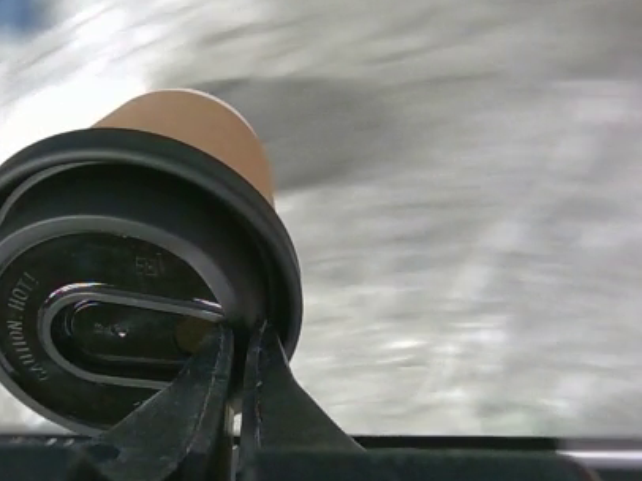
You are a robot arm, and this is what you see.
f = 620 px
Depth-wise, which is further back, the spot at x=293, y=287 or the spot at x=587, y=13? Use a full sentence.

Measured from the camera, the farther of the spot at x=293, y=287 and the spot at x=587, y=13 is the spot at x=587, y=13.

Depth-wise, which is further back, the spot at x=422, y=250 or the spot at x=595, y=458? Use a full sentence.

Measured from the camera, the farther of the spot at x=422, y=250 and the spot at x=595, y=458 is the spot at x=595, y=458.

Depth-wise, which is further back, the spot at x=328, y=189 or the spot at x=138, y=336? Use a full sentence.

Measured from the camera, the farther of the spot at x=328, y=189 and the spot at x=138, y=336 is the spot at x=328, y=189.

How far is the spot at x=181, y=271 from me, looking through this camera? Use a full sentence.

The depth of the spot at x=181, y=271 is 13.6cm.

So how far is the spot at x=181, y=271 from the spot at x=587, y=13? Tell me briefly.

Straight-line distance, the spot at x=181, y=271 to the spot at x=587, y=13: 17.5cm.

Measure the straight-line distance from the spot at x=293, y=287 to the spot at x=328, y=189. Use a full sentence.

Measured point to point, the spot at x=293, y=287 and the spot at x=328, y=189 are 11.5cm apart.

